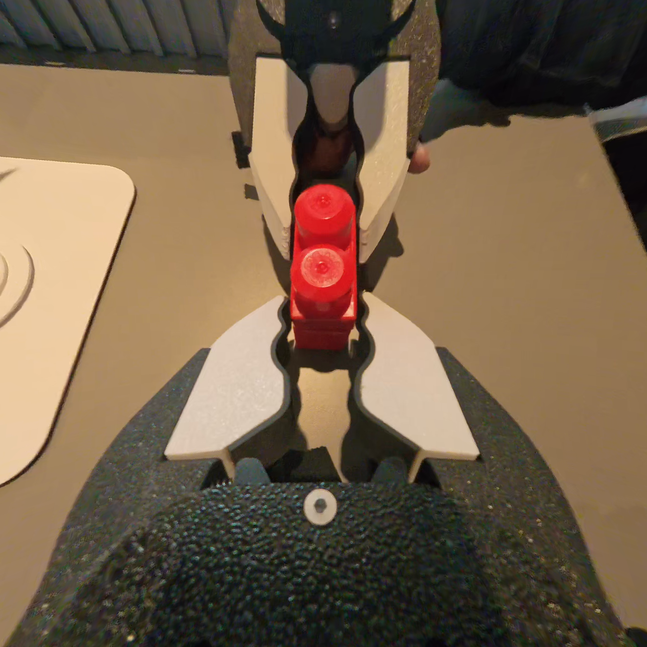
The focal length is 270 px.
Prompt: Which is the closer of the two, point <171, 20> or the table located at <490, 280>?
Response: The table located at <490, 280>

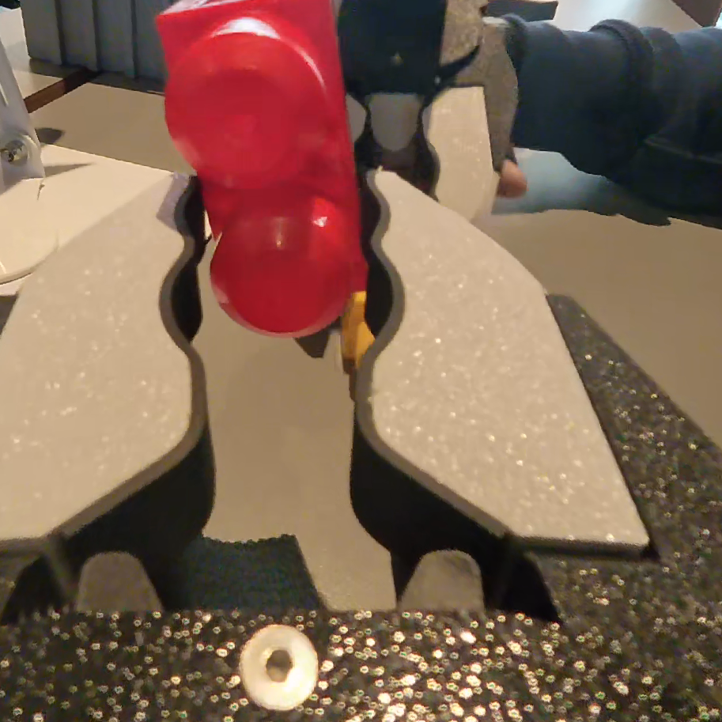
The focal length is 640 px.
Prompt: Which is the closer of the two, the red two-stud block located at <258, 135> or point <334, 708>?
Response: Point <334, 708>

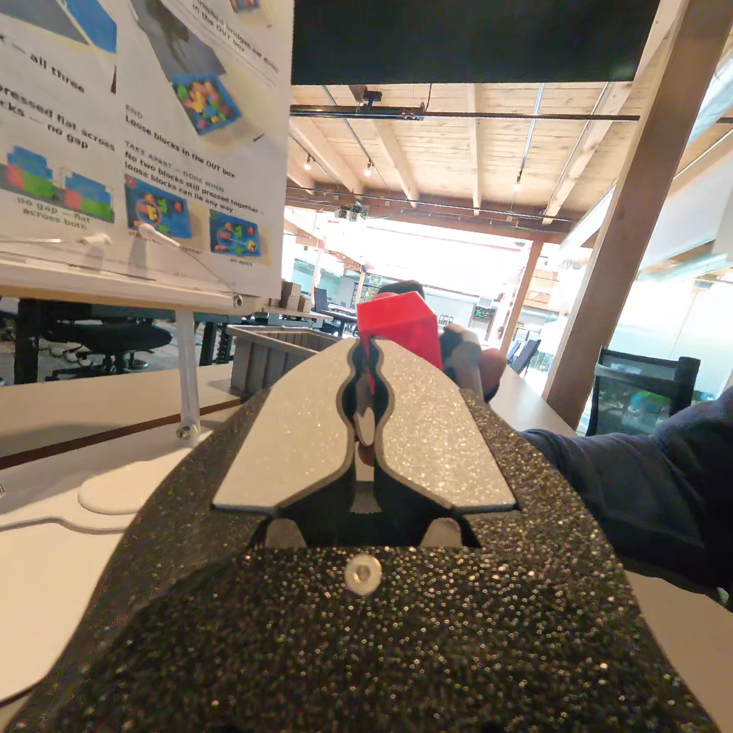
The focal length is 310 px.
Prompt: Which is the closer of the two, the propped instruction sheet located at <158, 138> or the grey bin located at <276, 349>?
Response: The propped instruction sheet

